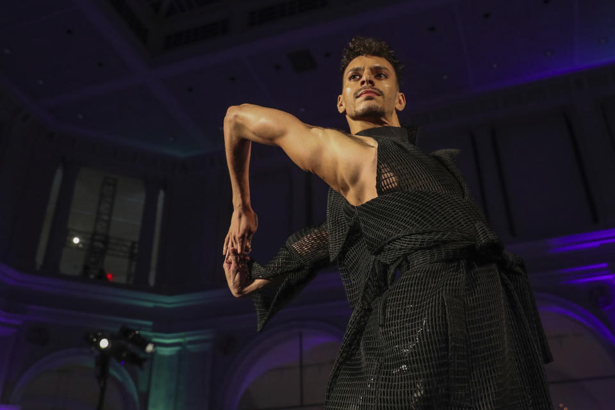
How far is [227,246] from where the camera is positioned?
5.36 ft

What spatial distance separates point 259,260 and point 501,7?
6519 mm

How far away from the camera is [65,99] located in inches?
443

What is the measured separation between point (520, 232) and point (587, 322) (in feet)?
6.25

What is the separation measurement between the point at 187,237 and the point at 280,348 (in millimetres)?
3503

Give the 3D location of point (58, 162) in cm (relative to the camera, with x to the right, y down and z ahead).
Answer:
(-547, -94, 1195)

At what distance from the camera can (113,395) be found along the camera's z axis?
11.2 metres

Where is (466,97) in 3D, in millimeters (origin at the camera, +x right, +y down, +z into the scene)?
(3323, -2240, 11352)

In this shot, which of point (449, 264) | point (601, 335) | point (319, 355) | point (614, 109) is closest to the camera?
point (449, 264)

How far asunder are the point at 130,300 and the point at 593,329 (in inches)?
338

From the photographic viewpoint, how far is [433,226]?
3.83 ft

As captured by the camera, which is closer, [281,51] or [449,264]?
[449,264]

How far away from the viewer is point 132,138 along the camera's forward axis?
12609 mm

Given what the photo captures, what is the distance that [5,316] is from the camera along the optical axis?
970cm

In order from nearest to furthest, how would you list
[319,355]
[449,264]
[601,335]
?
[449,264], [601,335], [319,355]

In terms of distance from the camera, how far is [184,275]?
12.0 m

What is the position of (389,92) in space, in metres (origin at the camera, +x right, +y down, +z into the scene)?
(0.25, -0.34, 1.65)

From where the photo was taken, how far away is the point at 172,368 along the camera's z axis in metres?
10.8

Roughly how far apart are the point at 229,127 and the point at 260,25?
936cm

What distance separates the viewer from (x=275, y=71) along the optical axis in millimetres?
10586

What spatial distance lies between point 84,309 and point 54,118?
4.23 m

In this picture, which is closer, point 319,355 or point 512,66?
point 512,66
